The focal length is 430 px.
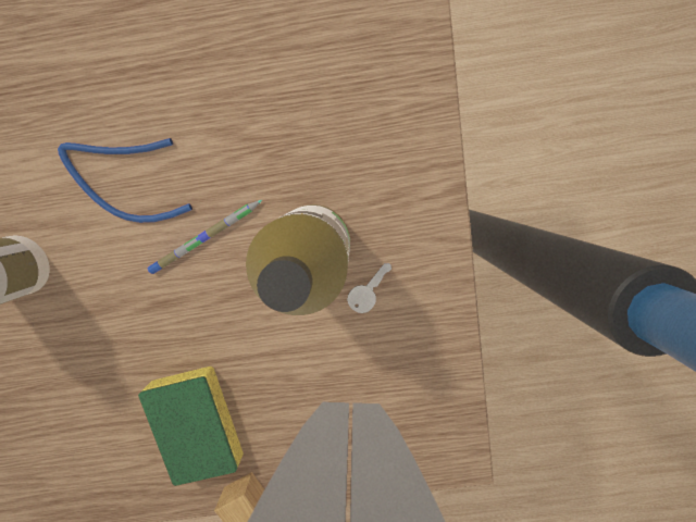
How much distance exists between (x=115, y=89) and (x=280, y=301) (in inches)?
11.41

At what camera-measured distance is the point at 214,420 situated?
0.42 m

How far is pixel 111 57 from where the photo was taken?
385 millimetres

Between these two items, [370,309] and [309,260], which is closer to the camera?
[309,260]

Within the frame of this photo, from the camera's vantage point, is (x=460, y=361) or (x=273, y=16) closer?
(x=273, y=16)

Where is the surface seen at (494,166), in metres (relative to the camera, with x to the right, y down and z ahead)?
(0.440, -0.283, 1.291)

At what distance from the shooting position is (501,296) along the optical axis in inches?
53.80

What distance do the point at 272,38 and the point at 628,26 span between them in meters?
1.28

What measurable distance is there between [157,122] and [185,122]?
2.6 centimetres

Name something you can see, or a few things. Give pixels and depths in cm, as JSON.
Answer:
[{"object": "pen", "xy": [202, 237], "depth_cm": 40.6}, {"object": "bottle", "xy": [306, 247], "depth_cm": 26.6}, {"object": "sponge", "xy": [191, 425], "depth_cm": 42.1}, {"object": "block", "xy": [239, 499], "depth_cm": 42.8}, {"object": "key", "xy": [367, 291], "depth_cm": 41.9}]

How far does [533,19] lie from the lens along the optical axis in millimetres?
1212

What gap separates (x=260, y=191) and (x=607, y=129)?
4.094ft

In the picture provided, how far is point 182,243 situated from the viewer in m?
0.42

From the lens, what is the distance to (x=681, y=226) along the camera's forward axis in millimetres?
1314

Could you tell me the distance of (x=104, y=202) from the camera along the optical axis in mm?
405

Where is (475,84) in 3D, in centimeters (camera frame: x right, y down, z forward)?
(37.1, -51.3, 124.8)

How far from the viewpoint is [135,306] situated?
430mm
